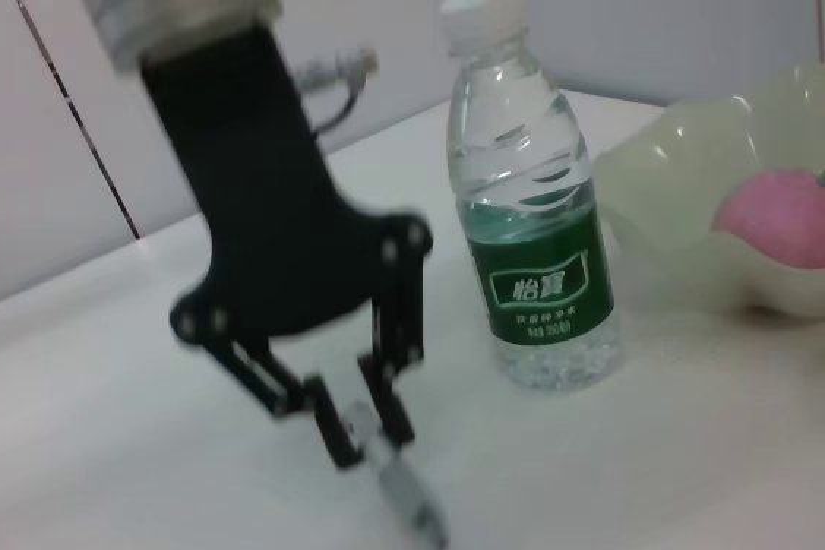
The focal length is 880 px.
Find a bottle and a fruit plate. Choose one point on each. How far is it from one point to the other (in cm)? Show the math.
Bottle: pixel (528, 220), depth ≈ 36.9 cm
Fruit plate: pixel (694, 176), depth ≈ 50.8 cm
Offset in the image plane ≈ 12.7 cm
Depth offset = 50.8 − 36.9 = 13.9 cm
Straight-line distance = √(offset in the image plane² + depth offset²) = √(12.7² + 13.9²) = 18.8 cm
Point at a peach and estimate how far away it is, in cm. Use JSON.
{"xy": [774, 218], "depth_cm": 38.6}
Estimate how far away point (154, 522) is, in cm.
42.9
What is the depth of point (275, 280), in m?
0.294
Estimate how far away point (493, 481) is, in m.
0.377
